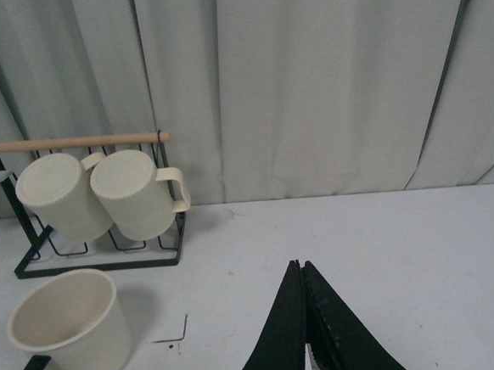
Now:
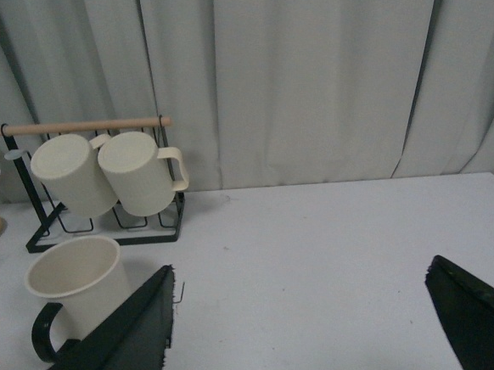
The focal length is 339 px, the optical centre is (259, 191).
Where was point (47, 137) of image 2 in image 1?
[37, 154]
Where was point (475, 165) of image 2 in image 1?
[493, 175]
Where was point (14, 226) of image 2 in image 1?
[3, 246]
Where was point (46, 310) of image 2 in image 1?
[32, 364]
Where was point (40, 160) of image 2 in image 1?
[26, 185]
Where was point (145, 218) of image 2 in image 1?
[144, 241]
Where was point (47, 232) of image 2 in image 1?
[37, 255]
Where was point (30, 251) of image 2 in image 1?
[19, 277]
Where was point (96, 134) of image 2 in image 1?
[89, 152]
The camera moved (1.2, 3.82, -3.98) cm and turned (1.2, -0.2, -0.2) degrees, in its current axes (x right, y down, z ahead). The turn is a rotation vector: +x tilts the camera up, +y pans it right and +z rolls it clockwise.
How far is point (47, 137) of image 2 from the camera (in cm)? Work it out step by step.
In image 1: (37, 154)
Lens distortion: small
Corrected for the turn = (37, 154) rotated by (-1.2, 0.2, 0.2) degrees = (39, 160)
Disparity in y = 160 - 137 = 23 px
Pixels from centre = 160 - 191 = -31 px
Depth = (focal length × move down - pixels from centre × move ahead) / disparity = (339 × 3.82 - (-31) × (-3.98)) / 23 = (1294.98 - 123.38) / 23 = 1171.6 / 23 = 50.9 cm
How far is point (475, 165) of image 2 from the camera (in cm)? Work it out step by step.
In image 1: (493, 175)
Lens distortion: small
Corrected for the turn = (493, 175) rotated by (-1.2, 0.2, 0.2) degrees = (495, 183)
Disparity in x = 495 - 475 = 20 px
Pixels from centre = 495 - 259 = 236 px
Depth = (focal length × move right - pixels from centre × move ahead) / disparity = (339 × 1.2 - 236 × (-3.98)) / 20 = (406.8 - (-939.28)) / 20 = 1346.08 / 20 = 67.3 cm
